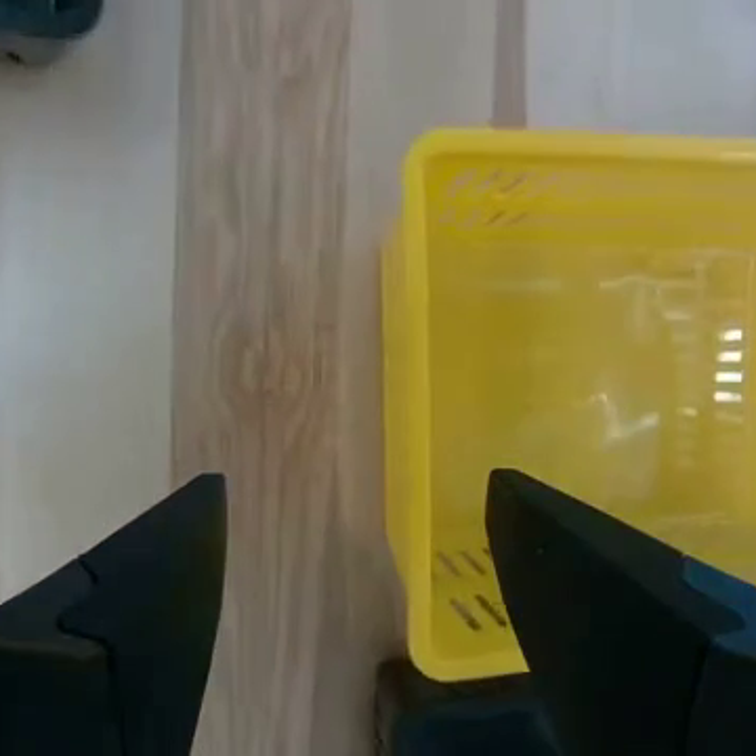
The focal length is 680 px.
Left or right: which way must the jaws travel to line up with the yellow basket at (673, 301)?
right
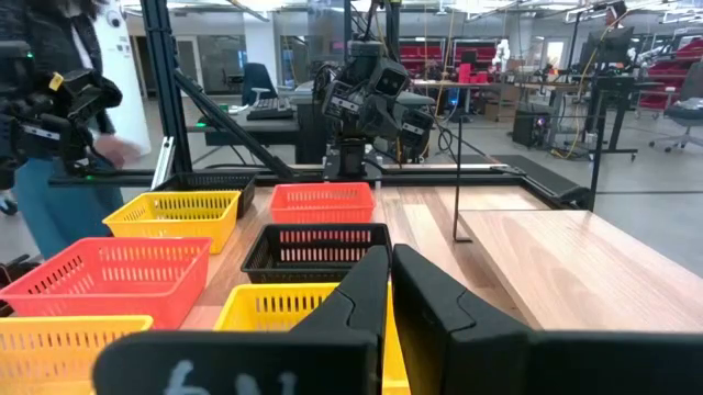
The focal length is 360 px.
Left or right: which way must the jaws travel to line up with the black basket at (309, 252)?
left
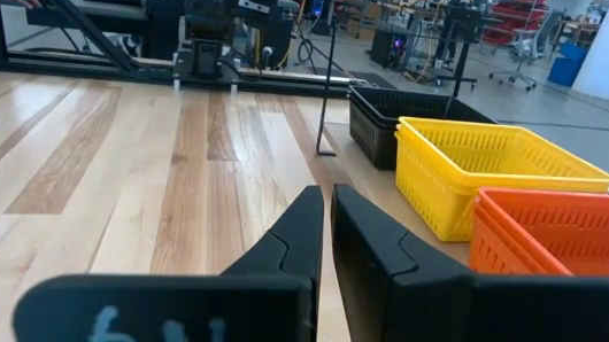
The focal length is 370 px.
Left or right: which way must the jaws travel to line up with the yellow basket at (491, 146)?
right
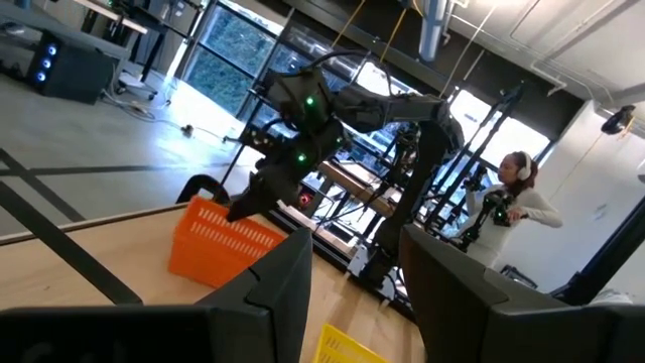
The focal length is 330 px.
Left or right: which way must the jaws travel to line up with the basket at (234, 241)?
left
